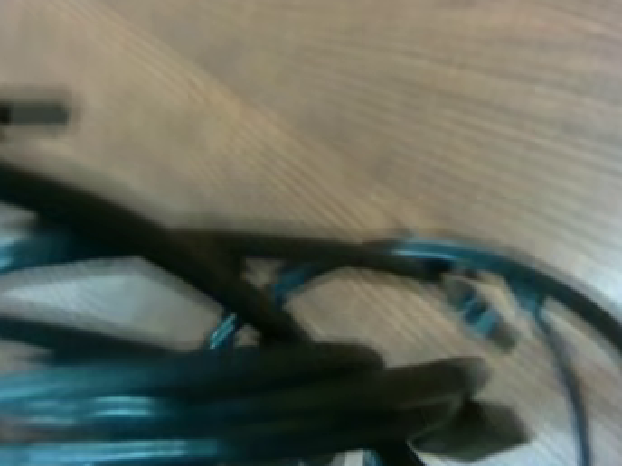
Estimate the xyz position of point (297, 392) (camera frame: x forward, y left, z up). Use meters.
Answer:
(0.080, 0.002, -0.022)

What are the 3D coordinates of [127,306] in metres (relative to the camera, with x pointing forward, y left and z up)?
(0.432, 0.136, -0.054)

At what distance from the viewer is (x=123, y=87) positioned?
19.47 inches

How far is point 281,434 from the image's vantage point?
0.079 m

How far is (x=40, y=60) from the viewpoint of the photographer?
23.05 inches

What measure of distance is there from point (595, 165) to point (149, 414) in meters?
0.256

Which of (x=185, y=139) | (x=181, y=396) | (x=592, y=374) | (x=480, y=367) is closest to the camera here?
(x=181, y=396)

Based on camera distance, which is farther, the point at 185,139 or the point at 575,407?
the point at 185,139

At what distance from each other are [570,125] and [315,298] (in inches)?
6.42

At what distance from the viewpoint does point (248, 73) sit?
41.4 centimetres

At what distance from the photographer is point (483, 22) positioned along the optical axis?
1.054 feet

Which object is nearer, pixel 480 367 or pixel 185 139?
pixel 480 367

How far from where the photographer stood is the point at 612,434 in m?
0.248

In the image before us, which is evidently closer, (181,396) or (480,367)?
(181,396)

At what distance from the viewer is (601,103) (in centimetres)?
27.8

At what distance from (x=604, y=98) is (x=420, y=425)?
244mm

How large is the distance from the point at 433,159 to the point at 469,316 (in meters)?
0.087

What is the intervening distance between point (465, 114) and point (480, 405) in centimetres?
15.0

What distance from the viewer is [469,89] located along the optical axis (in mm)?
317

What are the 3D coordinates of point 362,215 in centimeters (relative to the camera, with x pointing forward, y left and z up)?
(33.7, -2.9, 1.0)

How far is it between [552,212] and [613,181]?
2.9 cm

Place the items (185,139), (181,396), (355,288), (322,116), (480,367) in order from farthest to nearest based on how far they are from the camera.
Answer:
1. (185,139)
2. (322,116)
3. (355,288)
4. (480,367)
5. (181,396)

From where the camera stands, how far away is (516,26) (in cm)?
31.0
